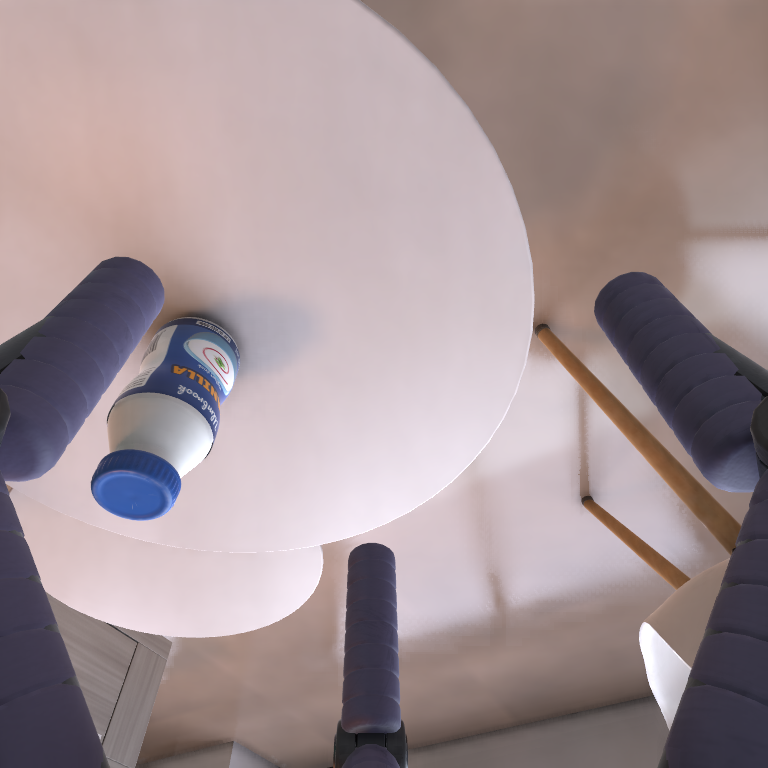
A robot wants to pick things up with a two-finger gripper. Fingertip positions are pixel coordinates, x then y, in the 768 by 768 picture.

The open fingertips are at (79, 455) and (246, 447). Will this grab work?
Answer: Yes

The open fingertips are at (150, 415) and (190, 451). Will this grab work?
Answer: No

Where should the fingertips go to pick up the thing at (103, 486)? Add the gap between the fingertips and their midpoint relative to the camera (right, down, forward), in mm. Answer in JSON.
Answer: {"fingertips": [[85, 409], [225, 461]], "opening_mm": 62, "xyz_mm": [-99, 23, 242]}

